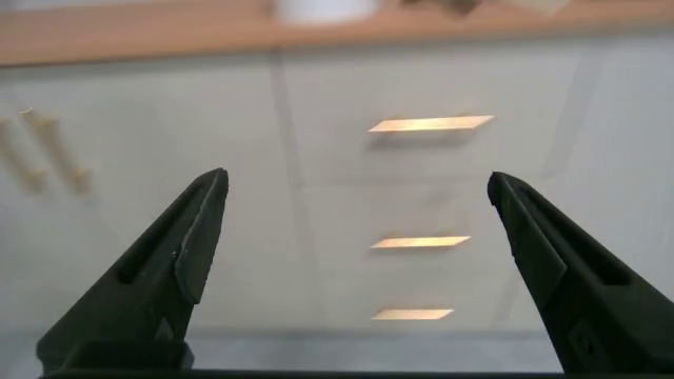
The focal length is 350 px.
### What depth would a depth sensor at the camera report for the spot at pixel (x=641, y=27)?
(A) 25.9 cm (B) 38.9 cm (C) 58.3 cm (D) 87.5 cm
(B)

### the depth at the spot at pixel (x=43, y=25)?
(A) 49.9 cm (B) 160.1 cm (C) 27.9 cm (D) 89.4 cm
(A)

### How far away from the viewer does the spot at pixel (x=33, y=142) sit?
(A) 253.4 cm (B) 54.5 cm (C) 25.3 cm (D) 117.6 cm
(B)

